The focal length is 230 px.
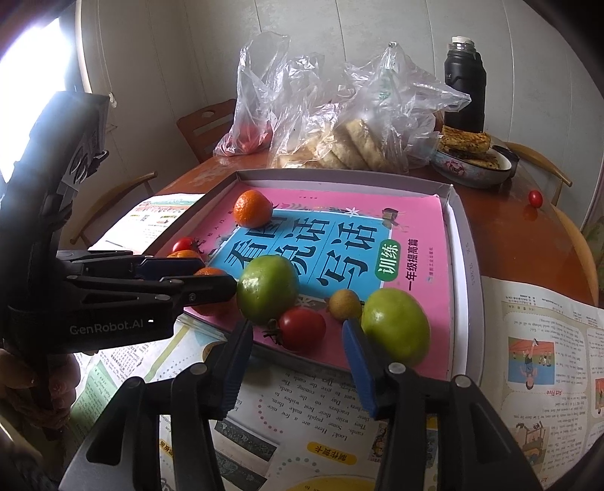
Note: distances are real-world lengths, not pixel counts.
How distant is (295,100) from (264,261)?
283mm

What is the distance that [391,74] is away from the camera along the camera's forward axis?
7.99 inches

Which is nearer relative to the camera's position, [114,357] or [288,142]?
[114,357]

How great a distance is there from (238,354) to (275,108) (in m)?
0.501

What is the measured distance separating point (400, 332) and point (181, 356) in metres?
0.165

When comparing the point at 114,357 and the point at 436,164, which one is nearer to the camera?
the point at 114,357

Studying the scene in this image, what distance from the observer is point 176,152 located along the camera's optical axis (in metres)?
1.028

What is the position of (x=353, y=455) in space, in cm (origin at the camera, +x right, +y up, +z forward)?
(3.2, -11.4, 10.0)

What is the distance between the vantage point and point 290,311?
0.140 metres

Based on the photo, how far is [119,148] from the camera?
28.79 inches

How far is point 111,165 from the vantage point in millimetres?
727

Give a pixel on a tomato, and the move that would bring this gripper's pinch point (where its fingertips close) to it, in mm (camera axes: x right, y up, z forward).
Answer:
[302,328], offset (1, -1, 2)

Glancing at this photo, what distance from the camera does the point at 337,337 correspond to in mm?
146

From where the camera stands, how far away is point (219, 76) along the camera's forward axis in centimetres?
92.8

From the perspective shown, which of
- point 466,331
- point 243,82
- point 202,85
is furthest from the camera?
point 202,85

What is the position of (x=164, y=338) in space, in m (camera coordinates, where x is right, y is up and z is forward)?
(-0.059, -0.033, 0.086)

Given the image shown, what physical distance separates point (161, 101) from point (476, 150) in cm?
133.5

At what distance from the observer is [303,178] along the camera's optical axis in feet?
0.972

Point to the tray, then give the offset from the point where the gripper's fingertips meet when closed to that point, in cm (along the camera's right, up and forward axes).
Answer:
(466, 264), offset (13.5, 3.6, 2.4)
